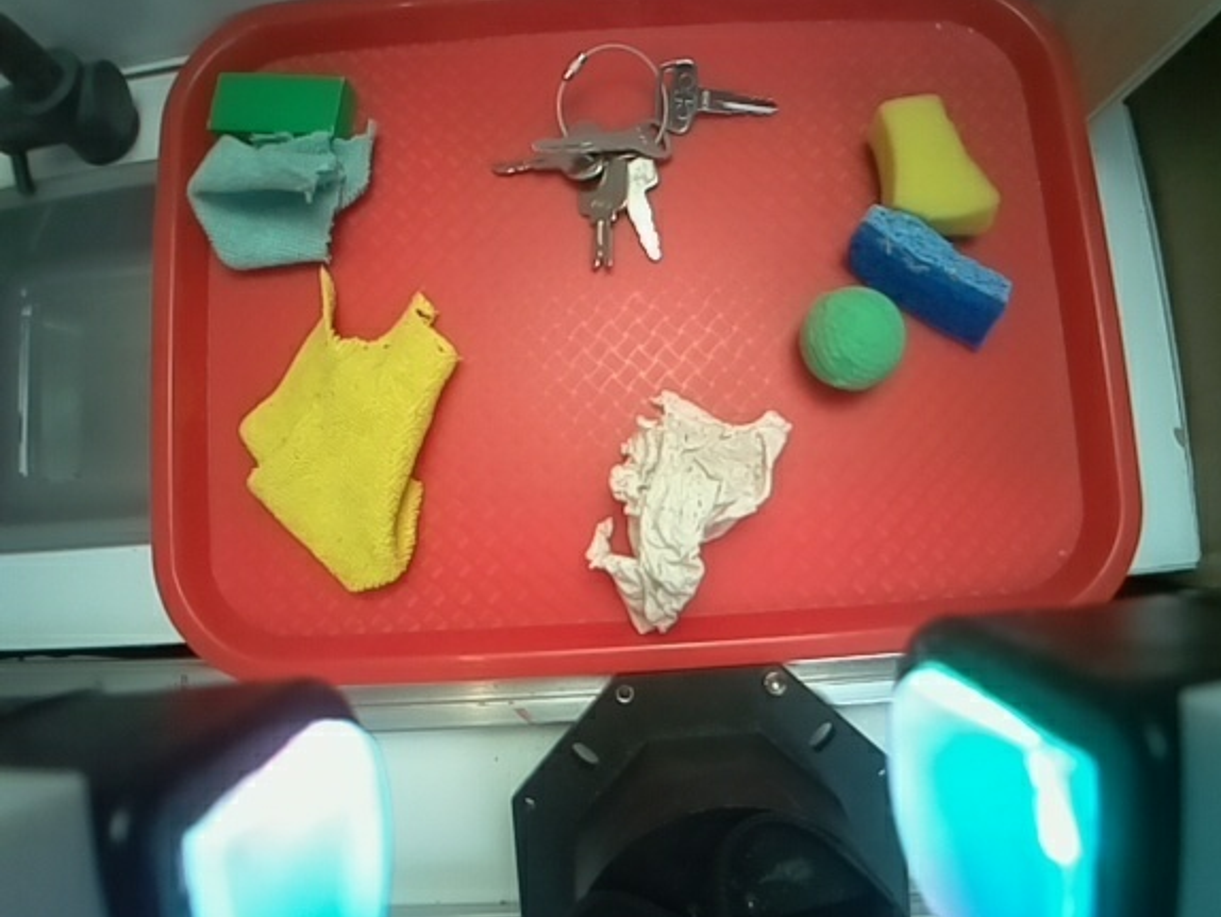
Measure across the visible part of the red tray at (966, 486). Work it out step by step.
True size ≈ 40.3 cm
Edges: (157, 351), (1110, 292)
Size in pixels = √((1110 − 157)² + (351 − 292)²) = 955 px
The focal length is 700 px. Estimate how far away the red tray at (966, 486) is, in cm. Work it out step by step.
Depth = focal length × true size / size in pixels = 700 × 40.3 / 955 = 29.5 cm
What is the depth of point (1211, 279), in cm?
28.0
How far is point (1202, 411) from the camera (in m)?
0.294
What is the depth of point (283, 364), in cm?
29.7
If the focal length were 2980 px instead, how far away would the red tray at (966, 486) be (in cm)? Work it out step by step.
Depth = focal length × true size / size in pixels = 2980 × 40.3 / 955 = 125.8 cm
